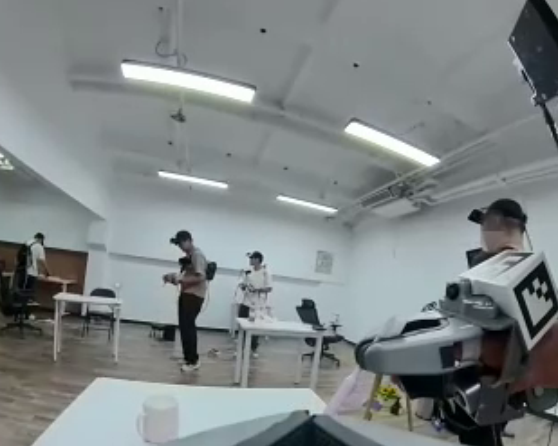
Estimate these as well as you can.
Q1. Depth reading at the cup? It may not be in the frame, in which case answer 'NOT_FOUND'.
A1. 0.48 m

Q2. What is the distance between the spot at 353,141 and the spot at 112,288, measured point to point?
A2. 5.30 m

Q3. What's the distance to the spot at 313,163 from the camera position?
A3. 4.93 m

